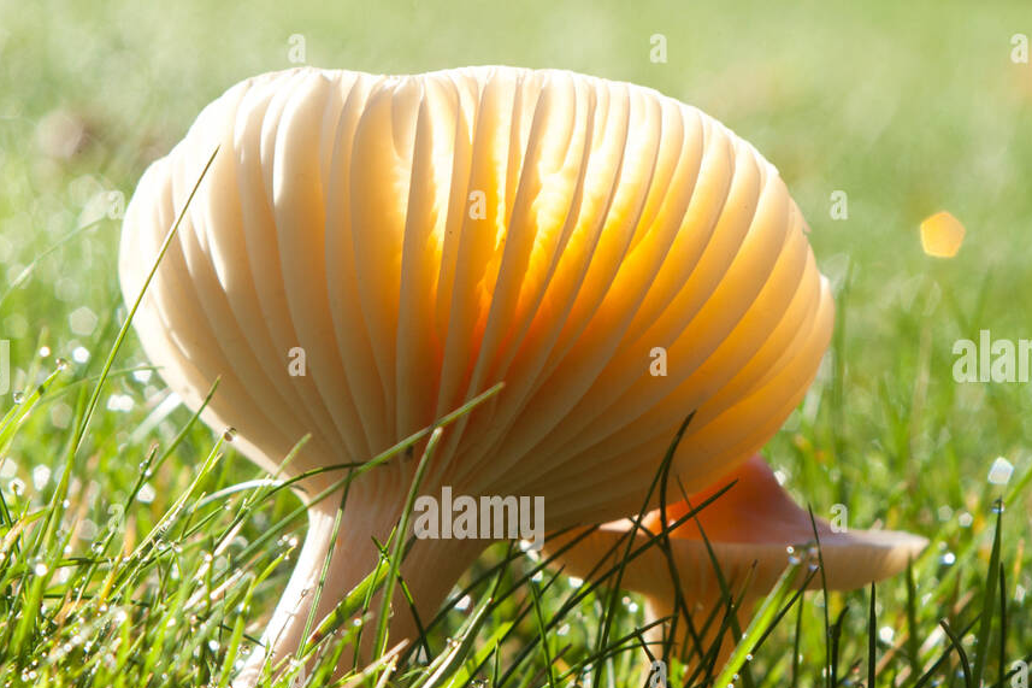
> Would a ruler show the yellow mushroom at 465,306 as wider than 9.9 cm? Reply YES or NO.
NO
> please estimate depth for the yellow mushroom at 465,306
It's about 149 mm away.
